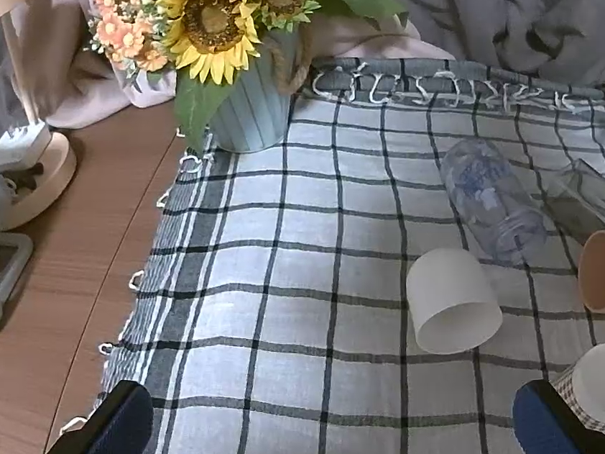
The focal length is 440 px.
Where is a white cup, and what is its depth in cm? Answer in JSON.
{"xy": [451, 301], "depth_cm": 30.2}
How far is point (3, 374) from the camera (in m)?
0.337
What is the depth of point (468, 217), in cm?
40.2
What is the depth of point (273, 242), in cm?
42.6
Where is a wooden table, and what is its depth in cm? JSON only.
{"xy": [51, 316], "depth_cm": 38.3}
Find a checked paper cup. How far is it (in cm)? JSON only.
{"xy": [604, 395], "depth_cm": 22.1}
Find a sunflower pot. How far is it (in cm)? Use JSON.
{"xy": [245, 107], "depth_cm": 46.3}
